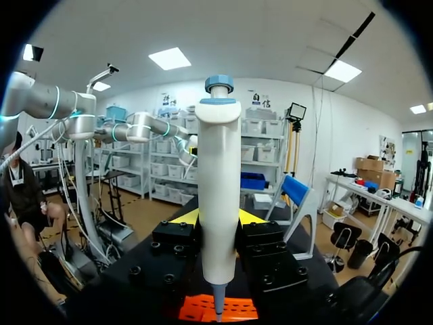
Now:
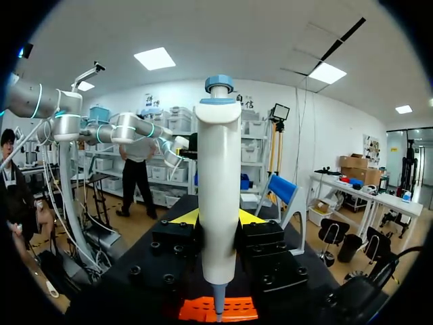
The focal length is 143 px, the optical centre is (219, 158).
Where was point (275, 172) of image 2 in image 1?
[291, 173]
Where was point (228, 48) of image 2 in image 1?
[242, 47]
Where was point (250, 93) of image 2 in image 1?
[267, 92]
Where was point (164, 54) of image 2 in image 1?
[178, 54]
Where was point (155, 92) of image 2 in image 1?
[172, 91]
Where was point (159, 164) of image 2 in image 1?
[175, 163]
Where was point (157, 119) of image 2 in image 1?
[174, 118]
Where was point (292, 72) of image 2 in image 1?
[308, 71]
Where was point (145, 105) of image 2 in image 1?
[162, 104]
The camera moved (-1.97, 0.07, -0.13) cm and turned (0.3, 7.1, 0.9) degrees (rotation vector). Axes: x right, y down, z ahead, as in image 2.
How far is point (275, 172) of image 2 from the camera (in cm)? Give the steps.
Match in image 1: (291, 173)
Lens distortion: too large to triangulate
Estimated depth ~ 224.4 cm
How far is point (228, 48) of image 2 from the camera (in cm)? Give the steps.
Match in image 1: (242, 47)
Lens distortion: too large to triangulate
Estimated depth ~ 167.0 cm
